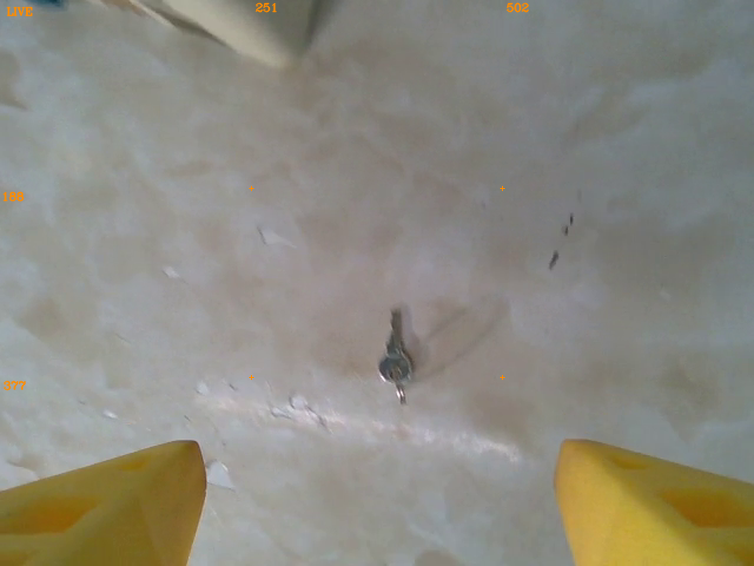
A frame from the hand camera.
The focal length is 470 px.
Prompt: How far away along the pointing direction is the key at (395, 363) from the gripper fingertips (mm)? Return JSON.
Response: {"estimate_mm": 90}

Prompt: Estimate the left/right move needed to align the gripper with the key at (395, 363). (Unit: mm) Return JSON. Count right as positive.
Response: {"right_mm": 7}

